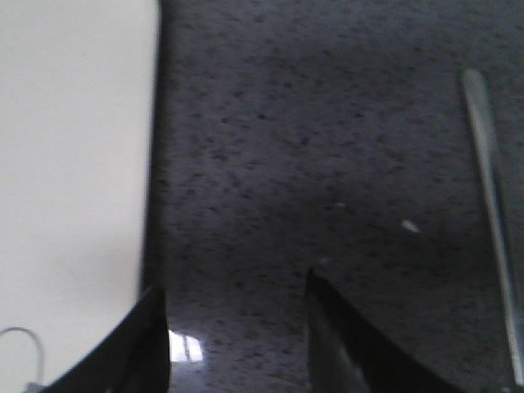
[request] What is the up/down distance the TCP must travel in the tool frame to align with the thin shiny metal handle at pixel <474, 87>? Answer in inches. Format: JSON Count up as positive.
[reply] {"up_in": 1.6}
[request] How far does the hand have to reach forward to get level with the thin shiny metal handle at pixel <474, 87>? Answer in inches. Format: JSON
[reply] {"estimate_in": 4.1}
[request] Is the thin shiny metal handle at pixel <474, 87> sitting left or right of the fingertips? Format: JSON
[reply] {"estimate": "right"}
